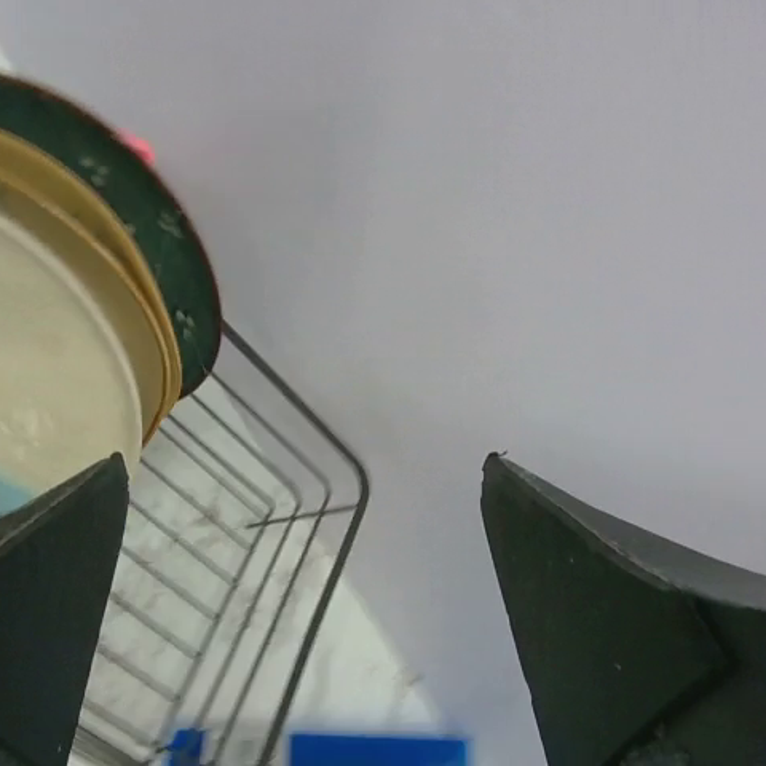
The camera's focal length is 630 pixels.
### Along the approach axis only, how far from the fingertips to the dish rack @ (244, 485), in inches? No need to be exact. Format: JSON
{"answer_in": 8}

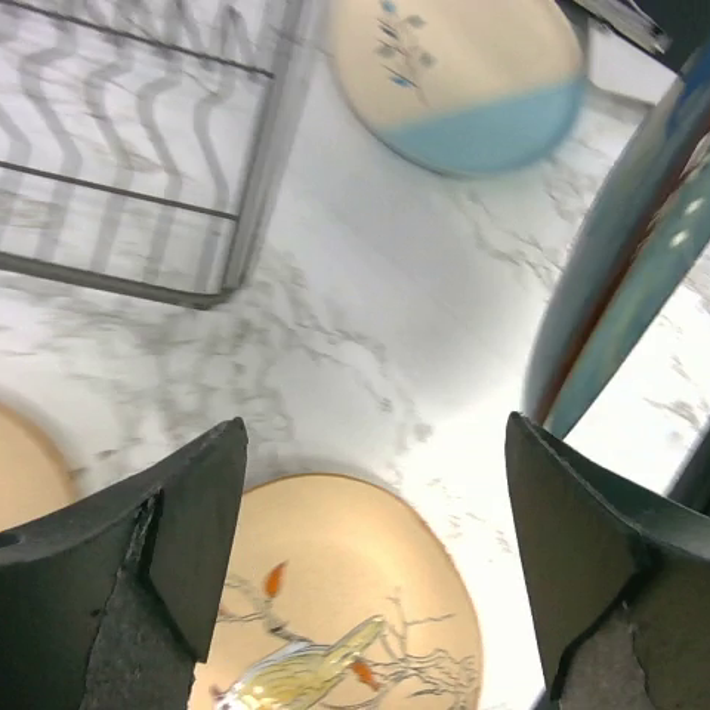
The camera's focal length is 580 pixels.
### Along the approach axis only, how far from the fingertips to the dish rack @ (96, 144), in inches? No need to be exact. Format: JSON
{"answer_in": 11}

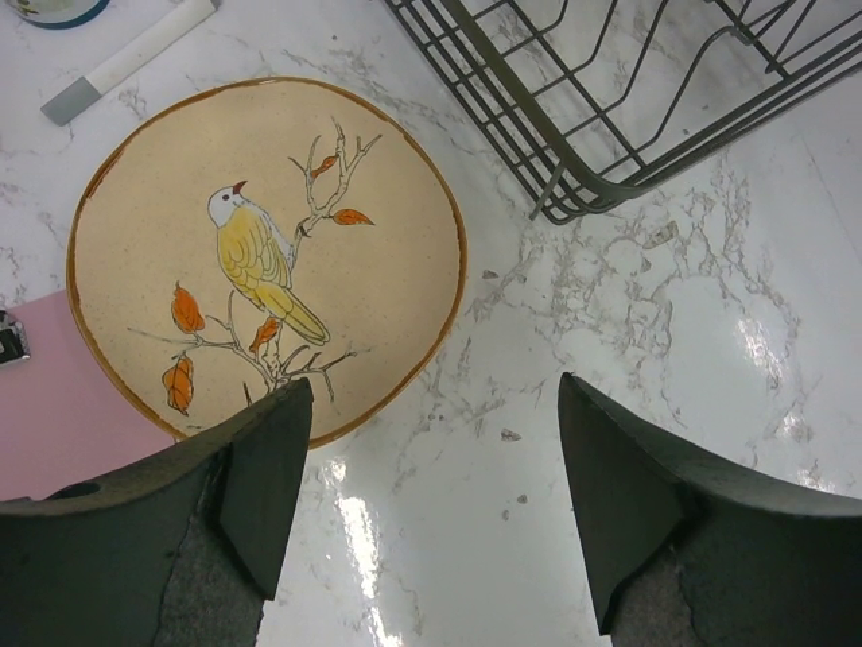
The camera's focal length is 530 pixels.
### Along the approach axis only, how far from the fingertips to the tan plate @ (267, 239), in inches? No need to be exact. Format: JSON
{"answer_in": 5}

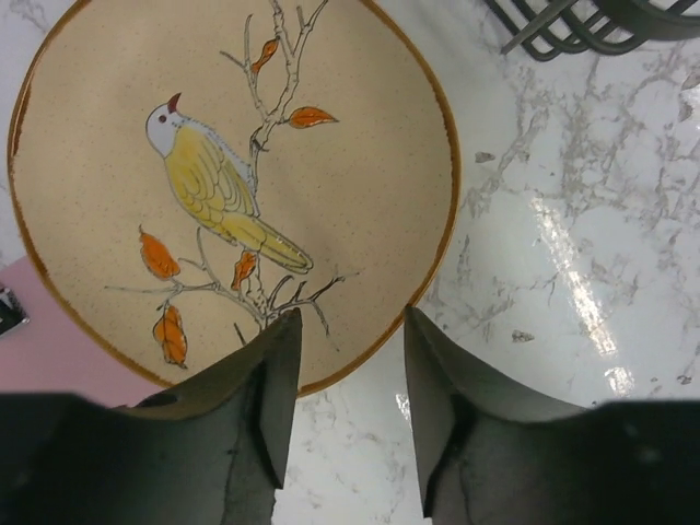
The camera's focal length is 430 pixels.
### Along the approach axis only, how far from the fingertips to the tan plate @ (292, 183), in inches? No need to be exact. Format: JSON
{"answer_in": 3}

